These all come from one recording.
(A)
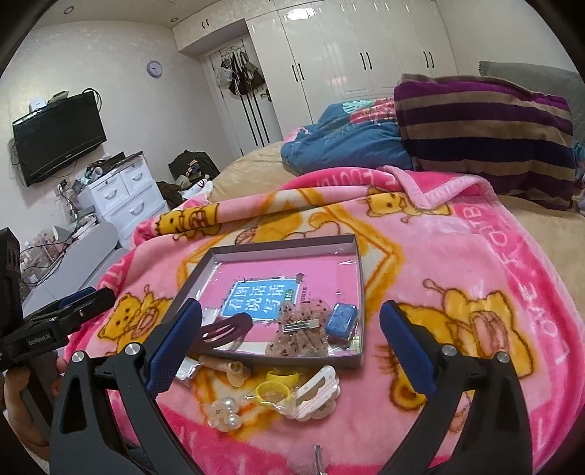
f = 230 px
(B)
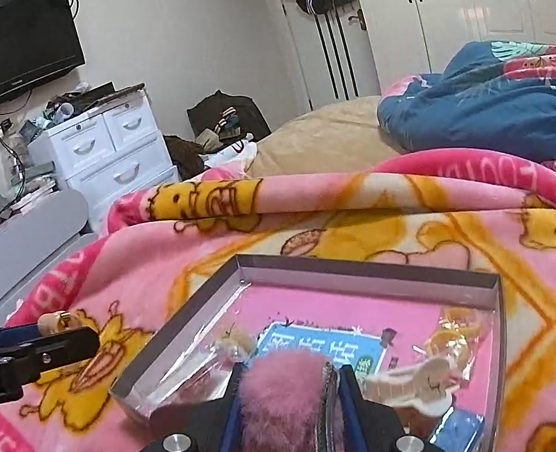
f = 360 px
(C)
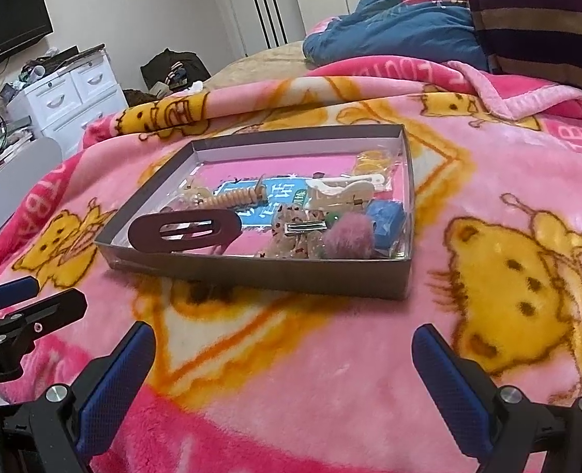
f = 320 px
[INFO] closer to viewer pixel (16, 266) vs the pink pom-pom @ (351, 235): pink pom-pom @ (351, 235)
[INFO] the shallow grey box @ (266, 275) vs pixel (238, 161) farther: pixel (238, 161)
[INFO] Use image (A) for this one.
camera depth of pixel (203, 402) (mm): 222
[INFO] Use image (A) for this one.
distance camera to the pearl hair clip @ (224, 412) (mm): 187
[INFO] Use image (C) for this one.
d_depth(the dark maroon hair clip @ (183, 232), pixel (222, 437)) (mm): 94
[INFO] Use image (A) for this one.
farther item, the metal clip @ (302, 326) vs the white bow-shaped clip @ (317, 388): metal clip
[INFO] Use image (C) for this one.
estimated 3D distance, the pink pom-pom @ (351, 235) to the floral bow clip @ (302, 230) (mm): 53
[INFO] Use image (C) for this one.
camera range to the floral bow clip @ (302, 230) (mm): 251
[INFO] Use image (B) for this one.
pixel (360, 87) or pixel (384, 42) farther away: pixel (360, 87)
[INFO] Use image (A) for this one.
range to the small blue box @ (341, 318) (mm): 261
